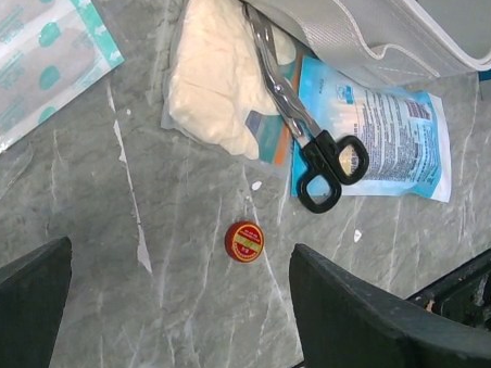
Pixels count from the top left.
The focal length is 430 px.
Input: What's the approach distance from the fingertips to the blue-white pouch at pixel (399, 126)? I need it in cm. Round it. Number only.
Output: 17
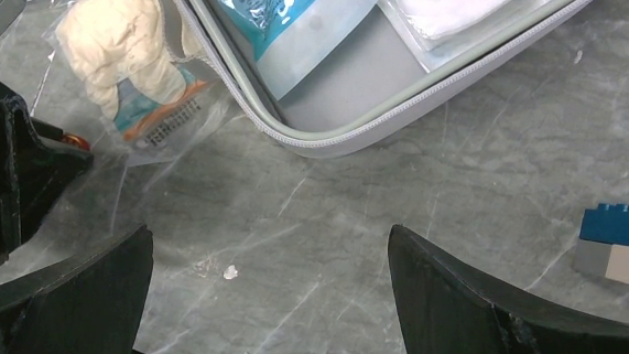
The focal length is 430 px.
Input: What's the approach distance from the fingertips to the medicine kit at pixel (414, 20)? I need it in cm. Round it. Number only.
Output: 16
